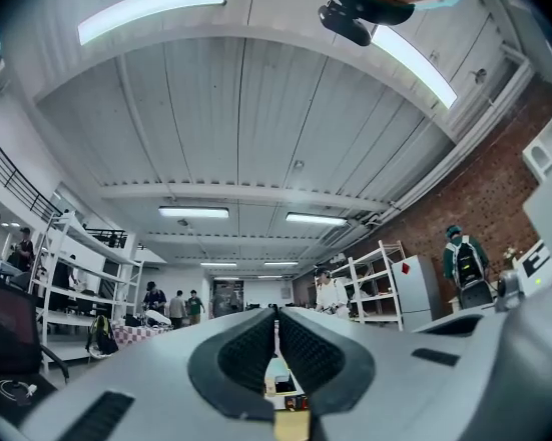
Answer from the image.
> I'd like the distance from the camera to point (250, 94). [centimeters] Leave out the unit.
126
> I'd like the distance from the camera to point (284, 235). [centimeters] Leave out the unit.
401
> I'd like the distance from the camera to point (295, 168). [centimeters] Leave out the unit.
213
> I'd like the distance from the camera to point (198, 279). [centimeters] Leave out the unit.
459
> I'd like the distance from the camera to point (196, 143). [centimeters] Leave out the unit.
164
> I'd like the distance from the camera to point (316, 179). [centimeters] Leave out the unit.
233
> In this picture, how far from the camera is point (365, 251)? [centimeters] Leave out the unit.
342
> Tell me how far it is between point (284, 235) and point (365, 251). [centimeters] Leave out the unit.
214
